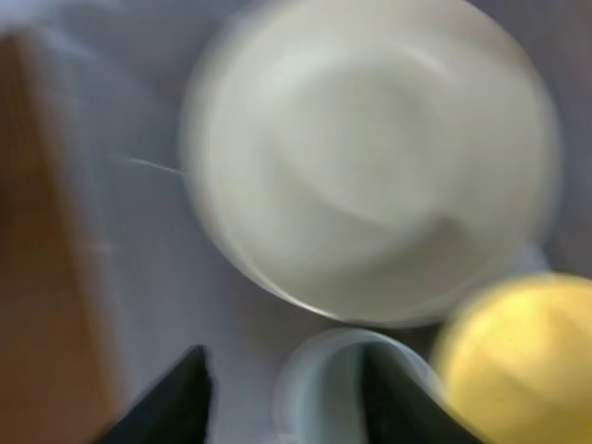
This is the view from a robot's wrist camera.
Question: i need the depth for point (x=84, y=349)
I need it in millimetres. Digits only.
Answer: 329

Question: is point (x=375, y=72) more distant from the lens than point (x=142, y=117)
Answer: No

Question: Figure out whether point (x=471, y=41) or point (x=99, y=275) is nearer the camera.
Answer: point (x=471, y=41)

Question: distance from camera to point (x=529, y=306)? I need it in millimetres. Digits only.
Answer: 242

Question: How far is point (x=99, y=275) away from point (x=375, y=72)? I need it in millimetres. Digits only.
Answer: 273

